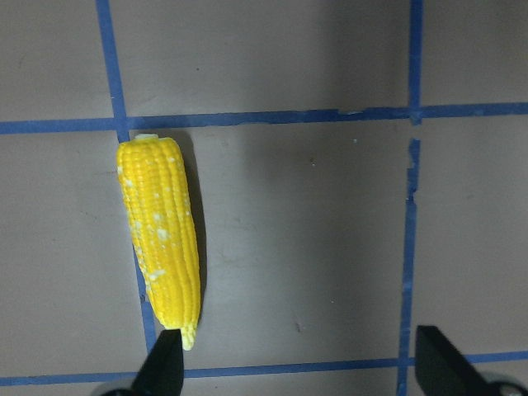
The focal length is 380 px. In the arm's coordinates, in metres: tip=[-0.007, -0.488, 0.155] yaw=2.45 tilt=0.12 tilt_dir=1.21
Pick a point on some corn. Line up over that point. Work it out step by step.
Corn: at (151, 171)
Where the gripper would land: (273, 219)
Gap right in the picture ~ -0.089 m
Gap up in the picture ~ 0.052 m
Picture right, in the arm's axes = (cos(yaw), sin(yaw)) = (cos(2.45), sin(2.45)) = (-0.770, 0.638)
Picture up, in the arm's axes = (-sin(yaw), cos(yaw)) = (-0.638, -0.770)
Move = gap right * picture right + gap up * picture up = -0.089 * (-0.770, 0.638) + 0.052 * (-0.638, -0.770) = (0.035, -0.097) m
Target = tip + move = (-0.007, -0.488) + (0.035, -0.097) = (0.028, -0.585) m
Distance to move = sqrt(0.035**2 + (-0.097)**2) = 0.103 m
Lined up to begin with (within 0.02 m)? 0.103 >= 0.02, so no
